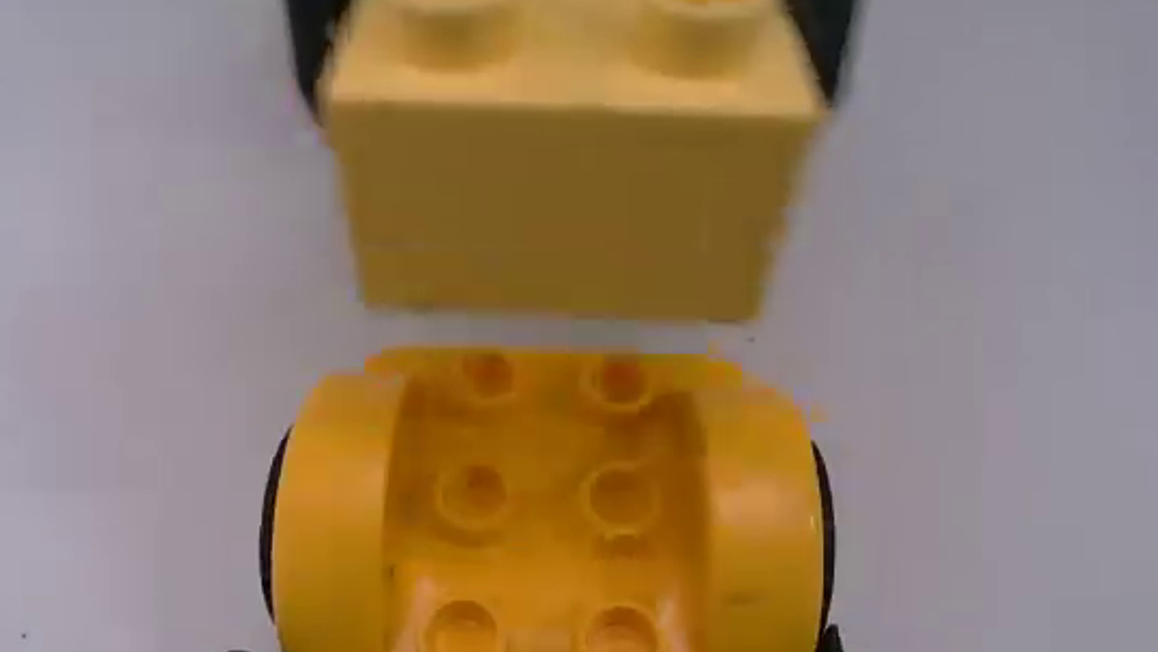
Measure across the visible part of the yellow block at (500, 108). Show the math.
Physical size ≈ 3.2 cm
Opposite edges: (322, 108), (822, 108)
Apparent size = 822 - 322 = 500 px
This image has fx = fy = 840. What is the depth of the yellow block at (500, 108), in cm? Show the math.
Depth = focal length * physical size / apparent size = 840 * 3.2 / 500 = 5.4 cm
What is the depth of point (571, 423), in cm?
10.0
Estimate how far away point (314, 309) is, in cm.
14.0
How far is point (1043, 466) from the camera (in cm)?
12.1
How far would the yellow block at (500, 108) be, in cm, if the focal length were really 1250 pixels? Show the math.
Depth = focal length * physical size / apparent size = 1250 * 3.2 / 500 = 8.0 cm
